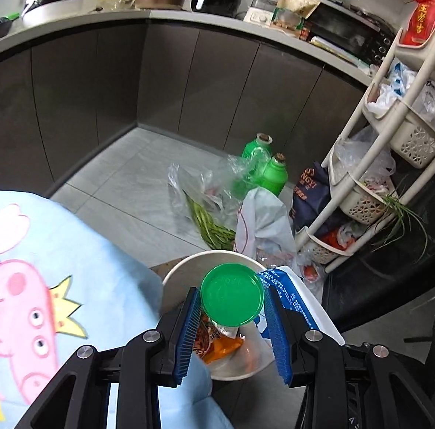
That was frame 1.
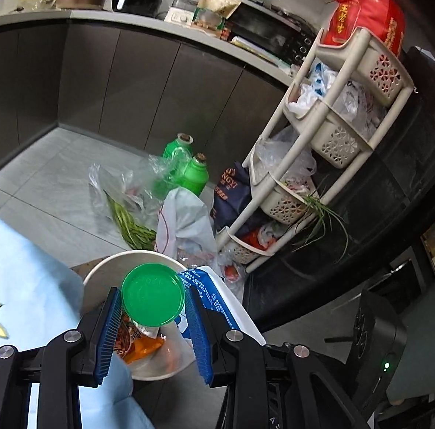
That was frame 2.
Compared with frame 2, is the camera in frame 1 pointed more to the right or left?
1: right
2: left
2: left
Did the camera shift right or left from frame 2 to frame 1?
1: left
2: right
1: left
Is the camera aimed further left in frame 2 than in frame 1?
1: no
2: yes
1: no
